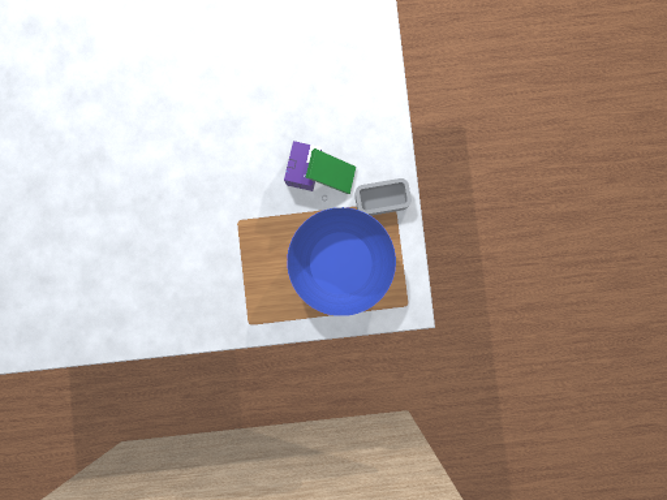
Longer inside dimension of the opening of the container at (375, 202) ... 3.8 inches
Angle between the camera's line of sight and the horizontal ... 86 degrees
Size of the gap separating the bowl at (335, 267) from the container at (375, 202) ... 0.4 inches
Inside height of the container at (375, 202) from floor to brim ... 1.2 inches
